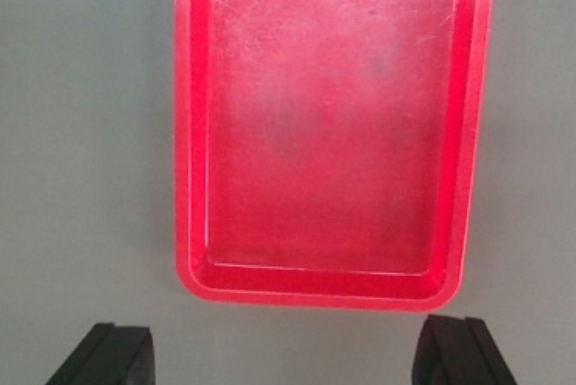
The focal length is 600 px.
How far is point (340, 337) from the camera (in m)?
0.603
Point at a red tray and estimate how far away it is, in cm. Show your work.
Pixel: (332, 52)
Edges: (177, 112), (477, 127)
Apparent size = √((477 - 177)² + (127 - 112)²) = 300 px
True size ≈ 26.3 cm
Depth = focal length × true size / apparent size = 600 × 26.3 / 300 = 52.6 cm
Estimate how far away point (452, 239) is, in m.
0.555
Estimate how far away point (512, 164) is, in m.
0.561
